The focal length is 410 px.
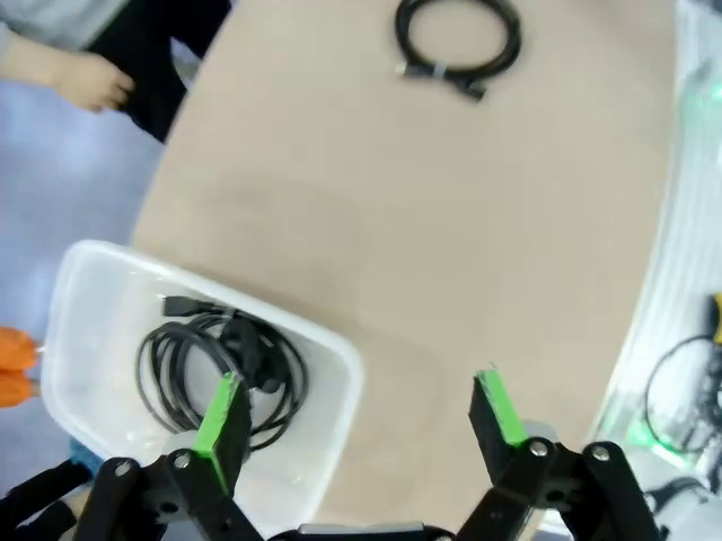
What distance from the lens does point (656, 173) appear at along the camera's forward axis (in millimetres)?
387

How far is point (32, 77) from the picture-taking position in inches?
15.65

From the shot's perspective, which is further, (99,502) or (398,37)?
(398,37)

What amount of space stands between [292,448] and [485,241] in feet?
0.996

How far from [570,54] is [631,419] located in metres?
0.540

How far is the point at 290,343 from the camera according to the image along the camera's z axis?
40.0 centimetres

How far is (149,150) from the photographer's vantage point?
4.787 ft

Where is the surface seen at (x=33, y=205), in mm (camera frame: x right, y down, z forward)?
(-1618, -360, 1543)

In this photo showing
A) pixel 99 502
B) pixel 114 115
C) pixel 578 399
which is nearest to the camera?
pixel 99 502

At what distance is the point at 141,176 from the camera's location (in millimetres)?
1463

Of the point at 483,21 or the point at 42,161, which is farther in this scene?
the point at 42,161

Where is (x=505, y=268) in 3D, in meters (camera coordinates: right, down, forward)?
(0.153, -0.010, 0.408)

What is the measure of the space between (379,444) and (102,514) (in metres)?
0.380

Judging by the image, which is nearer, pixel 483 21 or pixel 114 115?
pixel 483 21

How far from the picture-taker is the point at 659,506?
1.225 feet

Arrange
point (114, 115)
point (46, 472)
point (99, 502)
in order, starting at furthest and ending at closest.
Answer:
point (114, 115) > point (46, 472) > point (99, 502)

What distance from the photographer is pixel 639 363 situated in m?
0.521

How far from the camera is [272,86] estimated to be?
0.441m

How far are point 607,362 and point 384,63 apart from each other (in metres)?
0.423

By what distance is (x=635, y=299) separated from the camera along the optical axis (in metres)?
0.389

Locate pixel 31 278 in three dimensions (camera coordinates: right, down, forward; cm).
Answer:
(-160.2, 0.4, 153.6)

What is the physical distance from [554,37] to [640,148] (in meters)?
0.170

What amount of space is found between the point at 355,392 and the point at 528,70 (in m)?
0.399
